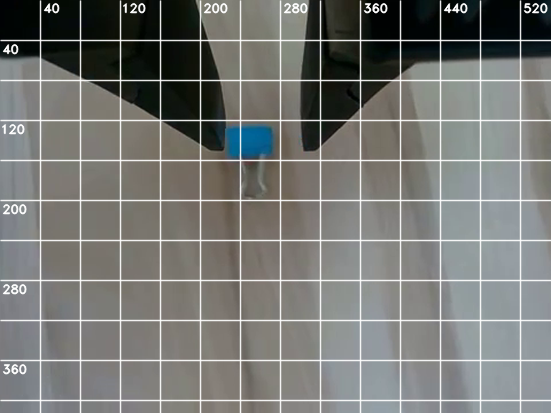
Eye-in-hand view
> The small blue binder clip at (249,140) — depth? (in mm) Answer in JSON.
{"result_mm": 127}
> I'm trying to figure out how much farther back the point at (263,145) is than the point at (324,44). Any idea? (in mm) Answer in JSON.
{"result_mm": 65}
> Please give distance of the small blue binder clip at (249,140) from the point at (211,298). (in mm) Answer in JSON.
{"result_mm": 55}
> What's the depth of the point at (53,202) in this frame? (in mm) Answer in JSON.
{"result_mm": 129}
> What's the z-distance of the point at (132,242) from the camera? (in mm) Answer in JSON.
{"result_mm": 127}
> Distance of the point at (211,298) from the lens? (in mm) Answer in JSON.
{"result_mm": 127}
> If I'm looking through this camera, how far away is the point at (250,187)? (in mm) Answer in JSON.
{"result_mm": 126}
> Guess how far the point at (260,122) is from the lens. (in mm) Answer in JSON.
{"result_mm": 127}
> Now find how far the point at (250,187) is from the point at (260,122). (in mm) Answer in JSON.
{"result_mm": 23}
